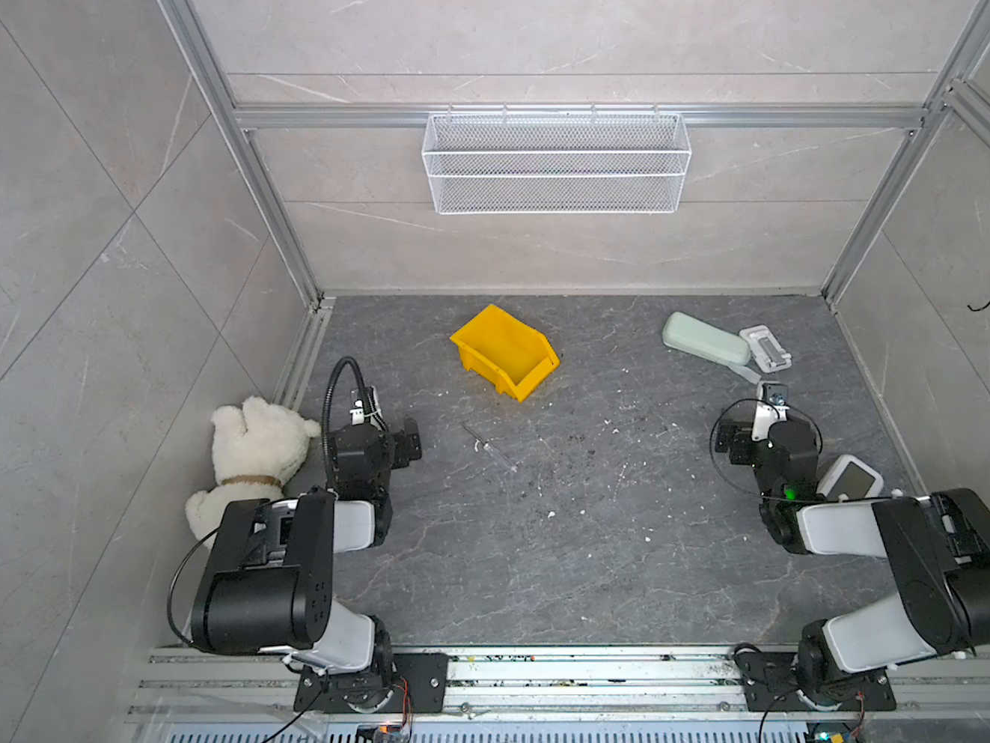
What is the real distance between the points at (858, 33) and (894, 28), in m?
0.06
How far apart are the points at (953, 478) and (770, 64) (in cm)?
75.7
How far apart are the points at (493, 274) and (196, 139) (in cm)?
59.6
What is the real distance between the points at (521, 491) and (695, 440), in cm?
33.1
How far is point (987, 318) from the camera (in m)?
0.86
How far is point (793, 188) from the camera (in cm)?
107.1
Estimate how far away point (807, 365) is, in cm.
110.9
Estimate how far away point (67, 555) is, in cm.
65.0
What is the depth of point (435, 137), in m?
0.94
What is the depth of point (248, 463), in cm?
88.5
